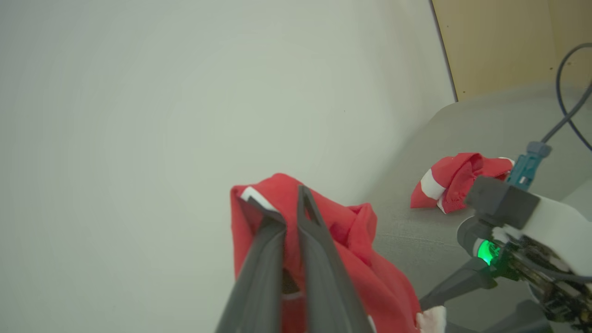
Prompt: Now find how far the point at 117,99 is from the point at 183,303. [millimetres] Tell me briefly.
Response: Approximately 444 mm.

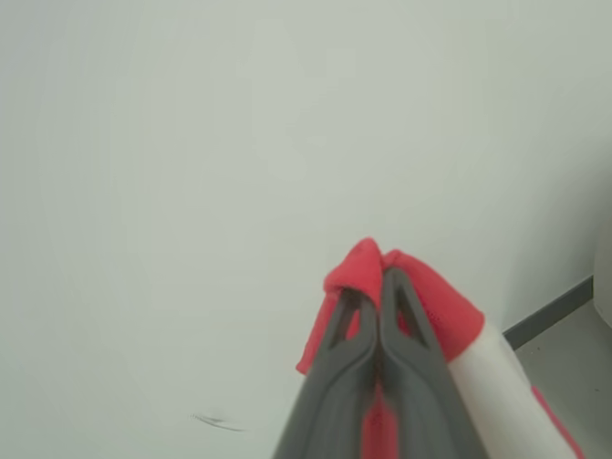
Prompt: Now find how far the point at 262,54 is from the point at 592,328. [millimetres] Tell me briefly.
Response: Approximately 614 mm.

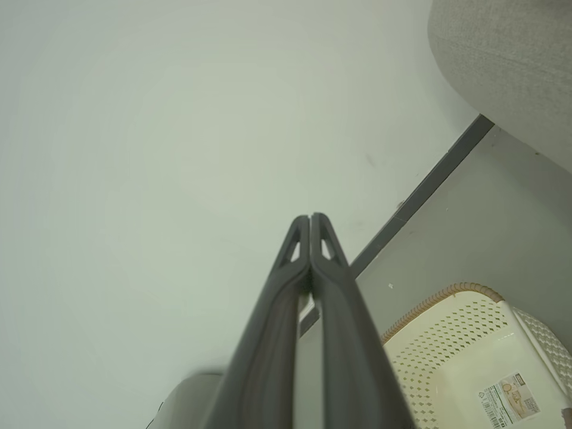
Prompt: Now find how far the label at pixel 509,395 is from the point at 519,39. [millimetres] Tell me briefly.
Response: Approximately 467 mm.

